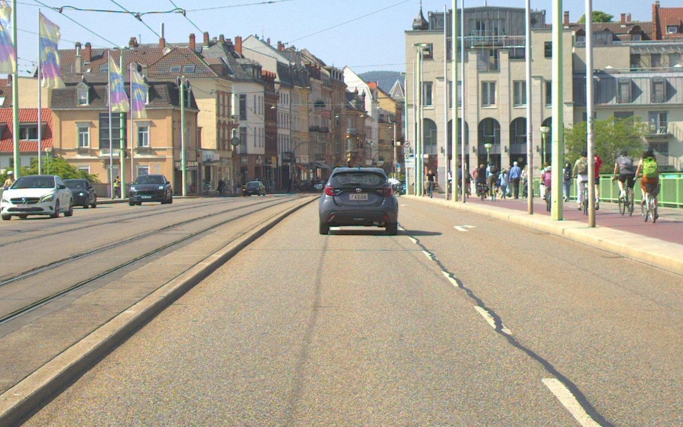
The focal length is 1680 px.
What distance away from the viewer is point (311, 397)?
10811 millimetres

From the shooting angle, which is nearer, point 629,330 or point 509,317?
point 629,330

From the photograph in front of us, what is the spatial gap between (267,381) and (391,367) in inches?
51.6

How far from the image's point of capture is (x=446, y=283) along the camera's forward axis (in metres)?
20.9

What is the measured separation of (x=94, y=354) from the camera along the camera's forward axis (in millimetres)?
12207

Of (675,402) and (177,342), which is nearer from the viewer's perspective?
(675,402)

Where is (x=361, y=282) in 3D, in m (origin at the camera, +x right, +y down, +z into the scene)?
(0.25, 0.85, 21.09)

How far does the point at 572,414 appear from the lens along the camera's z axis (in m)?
10.2

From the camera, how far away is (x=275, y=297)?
18.5 m

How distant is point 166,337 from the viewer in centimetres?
1428

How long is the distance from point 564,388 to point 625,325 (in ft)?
15.0

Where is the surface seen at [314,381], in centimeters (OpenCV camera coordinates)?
(-18, 114, 1152)

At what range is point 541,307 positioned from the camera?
17.8m

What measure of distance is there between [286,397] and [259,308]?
648 centimetres

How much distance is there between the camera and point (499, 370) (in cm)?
1236

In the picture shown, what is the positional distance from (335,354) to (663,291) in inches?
305

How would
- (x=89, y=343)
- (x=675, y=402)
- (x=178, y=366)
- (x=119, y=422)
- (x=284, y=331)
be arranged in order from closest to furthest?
(x=119, y=422)
(x=675, y=402)
(x=178, y=366)
(x=89, y=343)
(x=284, y=331)

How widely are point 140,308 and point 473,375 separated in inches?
196

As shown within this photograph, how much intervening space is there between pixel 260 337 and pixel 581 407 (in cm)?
453

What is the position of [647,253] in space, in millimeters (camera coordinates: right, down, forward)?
(4945, 636, 27269)

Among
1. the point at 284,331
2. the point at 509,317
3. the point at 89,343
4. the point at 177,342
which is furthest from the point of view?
the point at 509,317

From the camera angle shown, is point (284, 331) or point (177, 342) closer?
point (177, 342)

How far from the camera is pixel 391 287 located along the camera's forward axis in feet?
66.4
